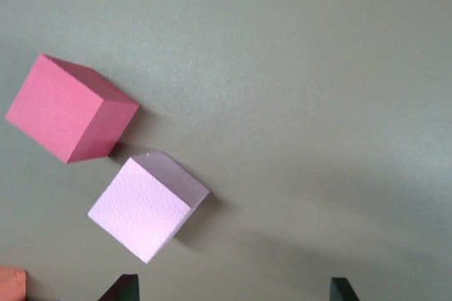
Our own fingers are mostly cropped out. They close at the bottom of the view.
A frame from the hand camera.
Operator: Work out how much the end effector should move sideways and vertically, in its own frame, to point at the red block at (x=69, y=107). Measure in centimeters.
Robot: 13.1 cm to the left; 10.3 cm up
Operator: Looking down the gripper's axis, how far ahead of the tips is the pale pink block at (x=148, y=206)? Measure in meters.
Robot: 0.086 m
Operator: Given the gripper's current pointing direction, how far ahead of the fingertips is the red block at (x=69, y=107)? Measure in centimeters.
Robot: 8.9 cm
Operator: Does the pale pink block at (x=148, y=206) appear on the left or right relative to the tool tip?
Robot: Left
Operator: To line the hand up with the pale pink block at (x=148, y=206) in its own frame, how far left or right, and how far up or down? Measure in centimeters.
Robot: 7.2 cm to the left; 2.8 cm up
